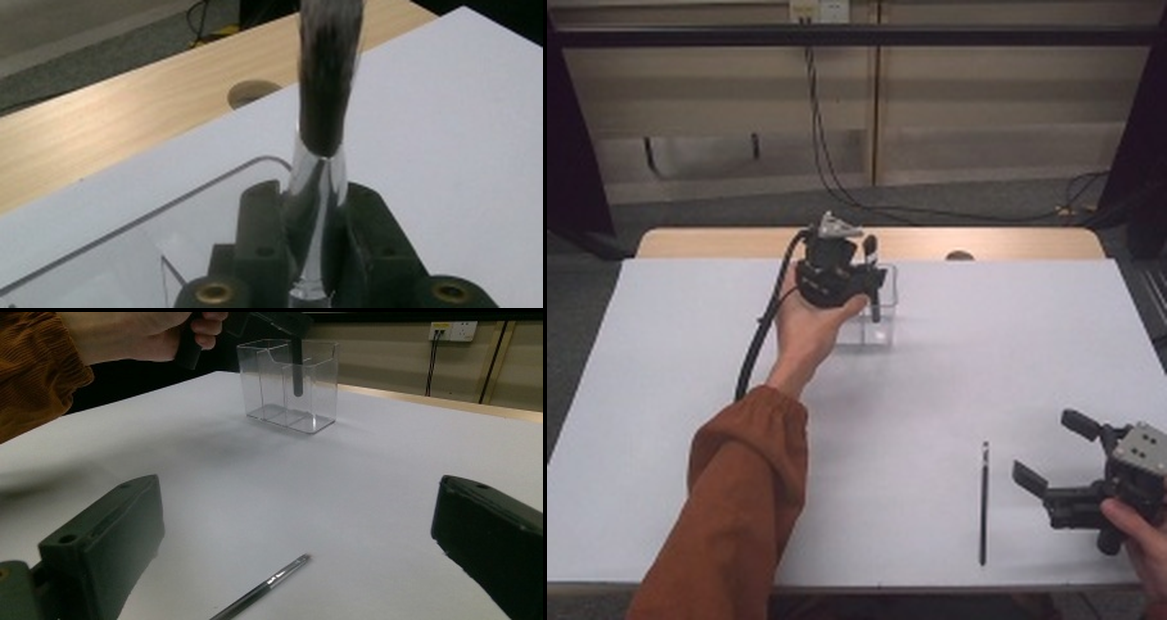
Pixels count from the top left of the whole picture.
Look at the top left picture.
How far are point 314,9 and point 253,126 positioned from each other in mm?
243

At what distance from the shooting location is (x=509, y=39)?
42.9 cm

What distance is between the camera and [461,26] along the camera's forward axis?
43.6cm

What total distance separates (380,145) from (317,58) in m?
0.25

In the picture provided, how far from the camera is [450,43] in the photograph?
414 mm

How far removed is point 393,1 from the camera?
19.83 inches

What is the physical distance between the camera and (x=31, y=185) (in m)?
0.28

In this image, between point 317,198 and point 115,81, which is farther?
point 115,81

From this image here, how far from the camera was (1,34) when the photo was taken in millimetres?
1496

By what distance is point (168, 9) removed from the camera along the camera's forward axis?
5.750 feet

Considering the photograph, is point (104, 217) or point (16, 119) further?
point (16, 119)

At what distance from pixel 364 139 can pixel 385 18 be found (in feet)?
0.70

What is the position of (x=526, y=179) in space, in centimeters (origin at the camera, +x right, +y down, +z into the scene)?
(16.6, 1.7, 30.1)

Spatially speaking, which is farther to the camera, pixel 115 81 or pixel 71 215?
pixel 115 81

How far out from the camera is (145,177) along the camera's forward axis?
26.4 cm

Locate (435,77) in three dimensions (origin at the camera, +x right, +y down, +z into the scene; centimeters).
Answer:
(13.0, -6.0, 37.2)

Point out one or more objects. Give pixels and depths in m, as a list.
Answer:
- makeup brush (323,96): 0.070 m

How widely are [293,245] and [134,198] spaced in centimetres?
18.4
